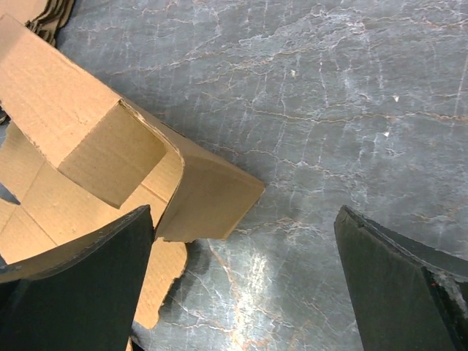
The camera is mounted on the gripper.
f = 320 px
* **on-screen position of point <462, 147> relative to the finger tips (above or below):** above
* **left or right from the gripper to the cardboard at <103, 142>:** left
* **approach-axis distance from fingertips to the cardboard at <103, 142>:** 0.03 m
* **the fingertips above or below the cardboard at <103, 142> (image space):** below
